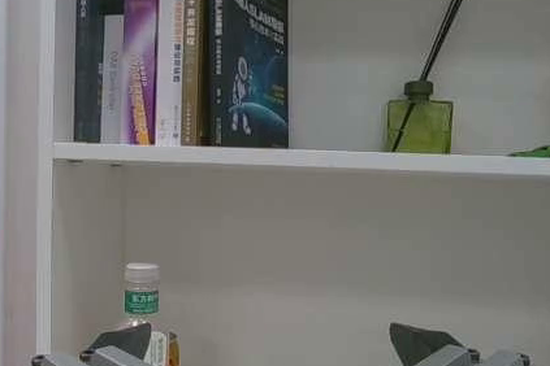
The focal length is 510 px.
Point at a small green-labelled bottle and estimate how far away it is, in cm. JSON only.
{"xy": [418, 118], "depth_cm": 72.7}
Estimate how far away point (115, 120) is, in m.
0.649
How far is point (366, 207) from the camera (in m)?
0.779
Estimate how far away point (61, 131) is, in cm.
60.2
